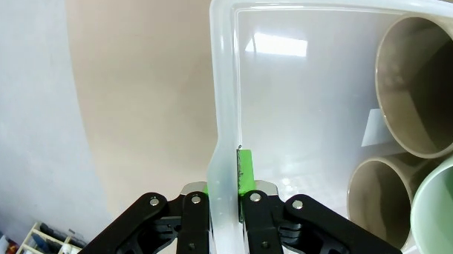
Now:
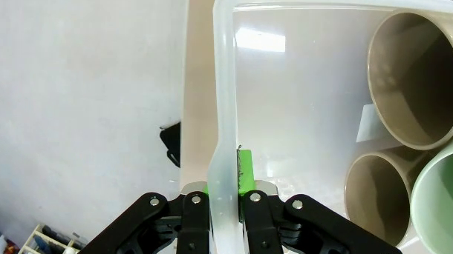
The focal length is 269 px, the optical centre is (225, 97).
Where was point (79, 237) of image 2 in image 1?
[75, 233]
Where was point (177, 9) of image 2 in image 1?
hidden
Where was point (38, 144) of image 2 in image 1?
[29, 143]
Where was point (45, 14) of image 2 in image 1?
[27, 18]
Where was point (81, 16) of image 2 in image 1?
[60, 19]
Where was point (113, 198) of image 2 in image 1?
[103, 194]
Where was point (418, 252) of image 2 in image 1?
out of view
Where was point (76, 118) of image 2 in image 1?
[62, 118]
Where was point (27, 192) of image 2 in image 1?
[23, 191]
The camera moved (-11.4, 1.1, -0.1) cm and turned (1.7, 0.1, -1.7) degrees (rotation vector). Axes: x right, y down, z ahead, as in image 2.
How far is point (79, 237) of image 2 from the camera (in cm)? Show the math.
Match in image 1: (75, 233)
Lens distortion: too large to triangulate
Depth ≈ 214.3 cm
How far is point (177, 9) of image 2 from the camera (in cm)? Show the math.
Match in image 1: hidden, so can't triangulate
Depth ≈ 109.1 cm
